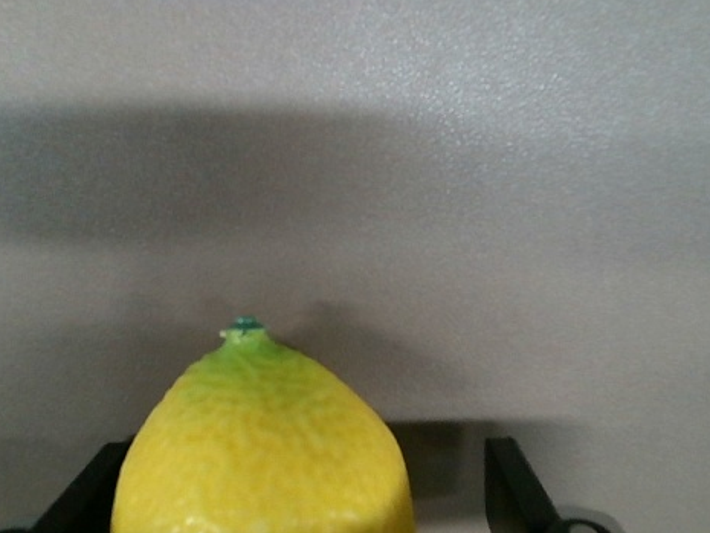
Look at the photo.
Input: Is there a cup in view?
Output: No
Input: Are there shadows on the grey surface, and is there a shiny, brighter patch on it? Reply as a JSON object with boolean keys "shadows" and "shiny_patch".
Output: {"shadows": true, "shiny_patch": true}
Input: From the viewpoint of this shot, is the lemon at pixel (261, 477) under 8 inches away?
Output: Yep
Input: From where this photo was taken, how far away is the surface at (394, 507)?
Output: About 4.2 inches.
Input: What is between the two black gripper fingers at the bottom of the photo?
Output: A yellow lemon
